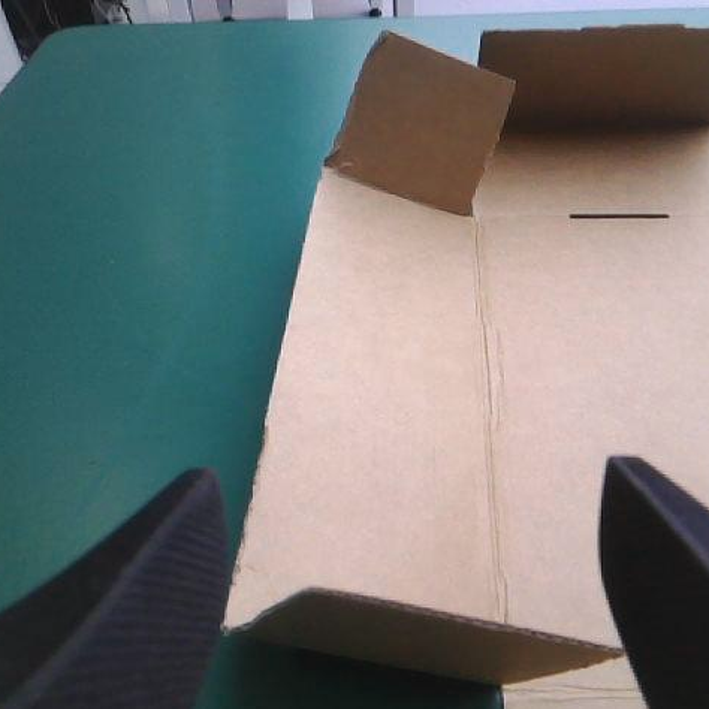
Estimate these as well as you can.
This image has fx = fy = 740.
> Fingertips: closer than 6 inches to the box at (606, 376)?
no
